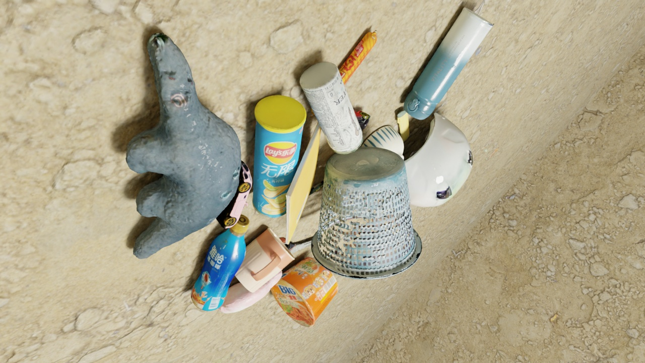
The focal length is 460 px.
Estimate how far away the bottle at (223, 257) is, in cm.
83.3
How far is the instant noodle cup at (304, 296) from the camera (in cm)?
115.1
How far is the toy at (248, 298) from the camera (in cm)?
99.2
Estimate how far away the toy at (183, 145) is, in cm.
58.3
